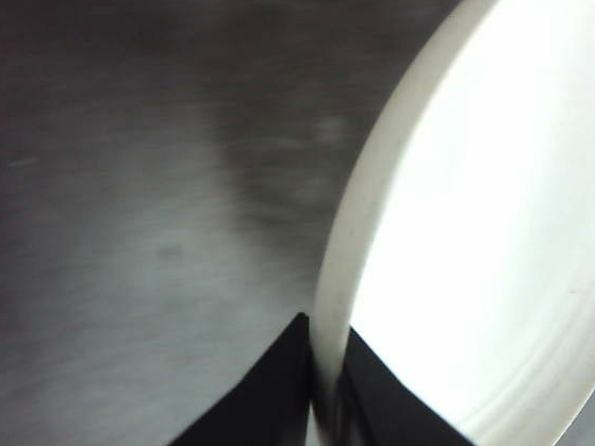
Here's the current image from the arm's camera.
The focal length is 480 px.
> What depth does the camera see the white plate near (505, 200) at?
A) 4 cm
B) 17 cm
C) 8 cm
B
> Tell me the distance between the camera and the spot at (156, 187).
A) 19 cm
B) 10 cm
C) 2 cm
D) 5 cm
A
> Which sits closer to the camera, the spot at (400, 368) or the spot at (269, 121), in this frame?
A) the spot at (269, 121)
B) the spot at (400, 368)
B
